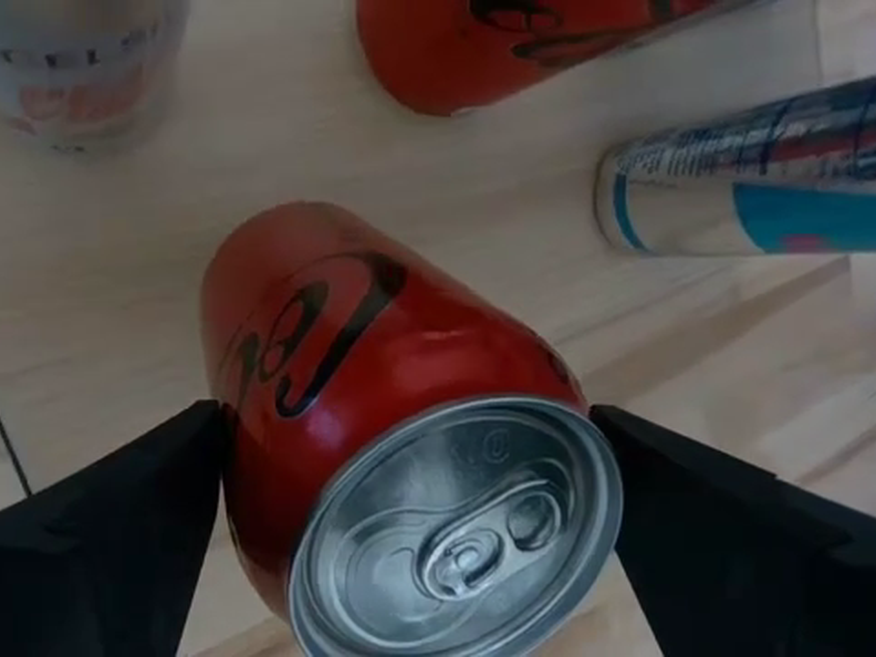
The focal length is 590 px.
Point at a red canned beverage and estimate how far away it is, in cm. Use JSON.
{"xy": [458, 52], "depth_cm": 17.1}
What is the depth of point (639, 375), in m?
0.339
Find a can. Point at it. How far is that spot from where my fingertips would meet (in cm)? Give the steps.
Where the fingertips would meet: at (422, 437), depth: about 11.0 cm
Can: at (426, 490), depth: about 8.5 cm
Ahead = object depth - fingertip depth = 8.5 - 11.0 = -2.5 cm
Right of the fingertips: about -0.2 cm
Down from the fingertips: about 0.3 cm
Straight-line distance = sqrt(ahead^2 + right^2 + down^2) = sqrt((-2.5)^2 + (-0.2)^2 + 0.3^2) = 2.5 cm
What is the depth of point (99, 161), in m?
0.186
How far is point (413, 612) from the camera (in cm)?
9.1
